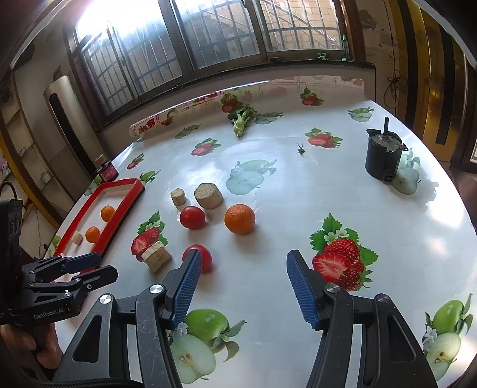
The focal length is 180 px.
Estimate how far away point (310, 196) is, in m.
0.238
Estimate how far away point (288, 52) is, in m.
0.924
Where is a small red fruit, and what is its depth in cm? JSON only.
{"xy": [193, 217], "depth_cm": 23.3}
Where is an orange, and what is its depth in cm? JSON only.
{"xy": [239, 218], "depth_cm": 20.7}
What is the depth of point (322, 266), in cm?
16.9
